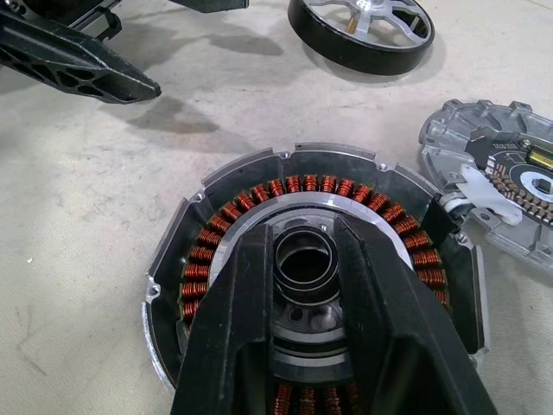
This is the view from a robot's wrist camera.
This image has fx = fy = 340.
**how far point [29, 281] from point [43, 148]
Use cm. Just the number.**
7.3

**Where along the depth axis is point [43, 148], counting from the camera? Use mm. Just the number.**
165

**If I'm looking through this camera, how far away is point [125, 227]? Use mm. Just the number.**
135

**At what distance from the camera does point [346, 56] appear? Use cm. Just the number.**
18.0

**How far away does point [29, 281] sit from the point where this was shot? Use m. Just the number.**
0.125

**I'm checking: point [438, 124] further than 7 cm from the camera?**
yes

